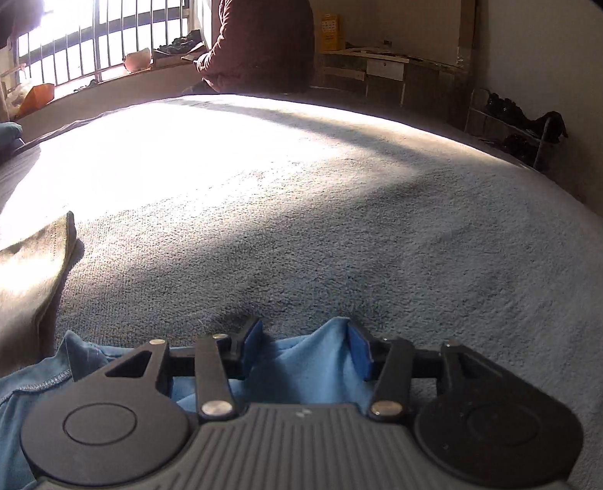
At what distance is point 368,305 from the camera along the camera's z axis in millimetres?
166

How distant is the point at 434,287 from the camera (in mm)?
178

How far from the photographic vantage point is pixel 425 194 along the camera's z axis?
278 millimetres

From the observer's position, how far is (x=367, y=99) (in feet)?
2.69

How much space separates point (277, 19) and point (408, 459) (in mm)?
1068

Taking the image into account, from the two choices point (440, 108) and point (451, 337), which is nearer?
point (451, 337)

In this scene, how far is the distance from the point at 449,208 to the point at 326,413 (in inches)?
10.14

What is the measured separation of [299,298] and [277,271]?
0.03 meters

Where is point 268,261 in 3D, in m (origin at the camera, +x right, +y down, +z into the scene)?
(-0.022, 0.011, 0.196)

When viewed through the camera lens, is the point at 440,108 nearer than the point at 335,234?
No

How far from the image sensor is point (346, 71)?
1.57 m

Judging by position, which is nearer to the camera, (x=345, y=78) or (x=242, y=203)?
(x=242, y=203)

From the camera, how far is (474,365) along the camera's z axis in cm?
7.6

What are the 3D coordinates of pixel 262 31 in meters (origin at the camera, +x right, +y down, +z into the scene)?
(-0.127, -0.704, 0.751)

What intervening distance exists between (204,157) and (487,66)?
171.3 centimetres

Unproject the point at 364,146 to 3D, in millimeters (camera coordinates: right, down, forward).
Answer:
(88, -138, 381)

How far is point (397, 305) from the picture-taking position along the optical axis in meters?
0.17

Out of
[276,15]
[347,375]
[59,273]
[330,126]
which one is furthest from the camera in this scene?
[276,15]

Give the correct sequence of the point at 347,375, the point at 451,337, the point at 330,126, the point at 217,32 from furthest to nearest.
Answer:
1. the point at 217,32
2. the point at 330,126
3. the point at 451,337
4. the point at 347,375

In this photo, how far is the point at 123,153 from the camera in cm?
39.4

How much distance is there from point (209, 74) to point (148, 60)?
1286mm

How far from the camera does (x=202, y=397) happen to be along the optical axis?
6.4 centimetres

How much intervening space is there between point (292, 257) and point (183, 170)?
205 millimetres
